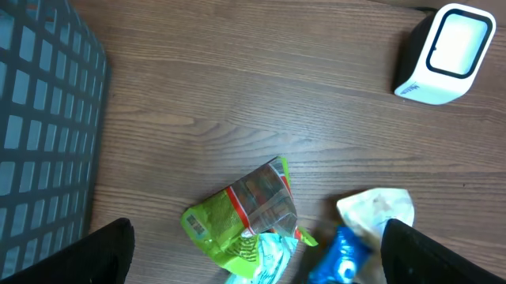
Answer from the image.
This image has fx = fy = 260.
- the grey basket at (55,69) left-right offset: Left by 7.6 in
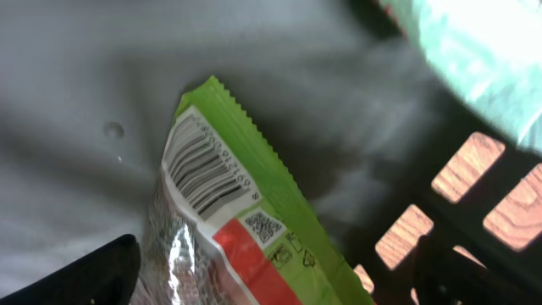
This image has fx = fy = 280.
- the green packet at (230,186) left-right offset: Left by 0.4 in
